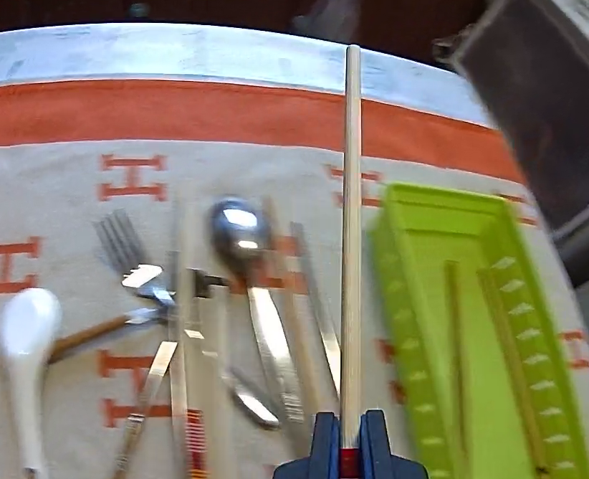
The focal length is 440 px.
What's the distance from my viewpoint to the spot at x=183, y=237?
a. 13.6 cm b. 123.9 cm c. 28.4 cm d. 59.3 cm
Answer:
c.
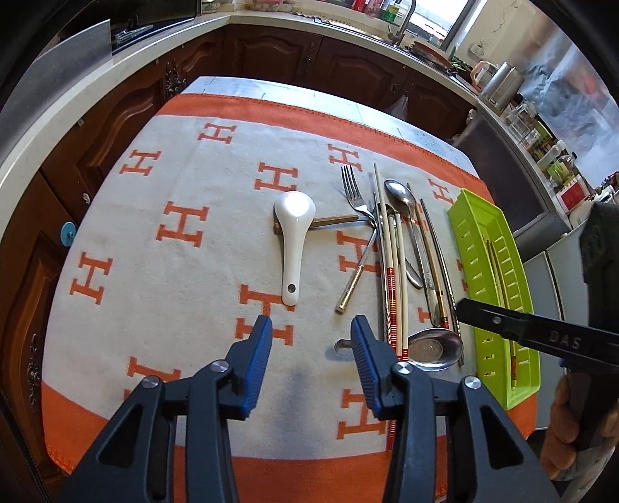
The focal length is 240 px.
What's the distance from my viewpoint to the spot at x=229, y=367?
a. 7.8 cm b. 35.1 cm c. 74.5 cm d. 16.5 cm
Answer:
a.
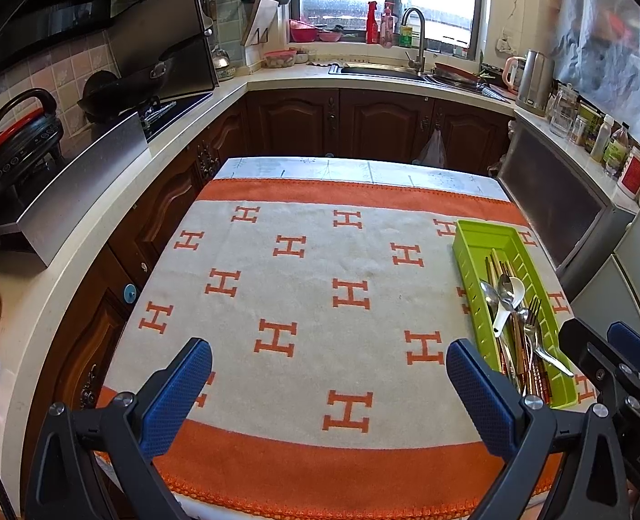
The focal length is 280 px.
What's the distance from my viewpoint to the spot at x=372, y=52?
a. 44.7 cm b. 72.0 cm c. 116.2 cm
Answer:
c.
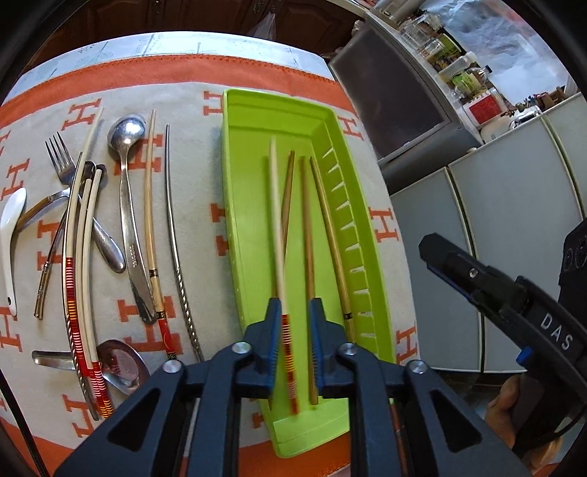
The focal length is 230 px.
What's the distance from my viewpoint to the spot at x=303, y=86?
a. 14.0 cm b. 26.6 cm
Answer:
b.
